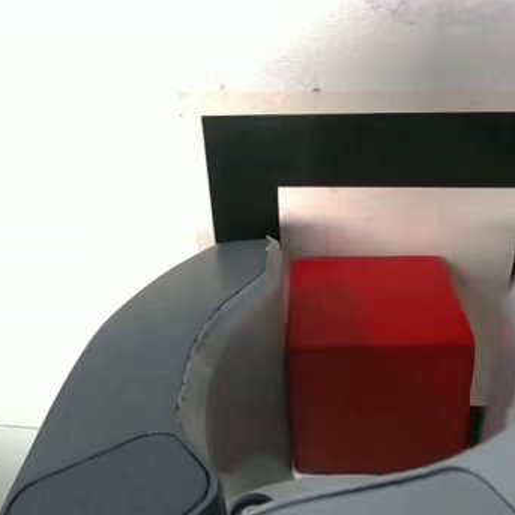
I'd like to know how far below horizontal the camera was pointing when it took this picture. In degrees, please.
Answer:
61 deg
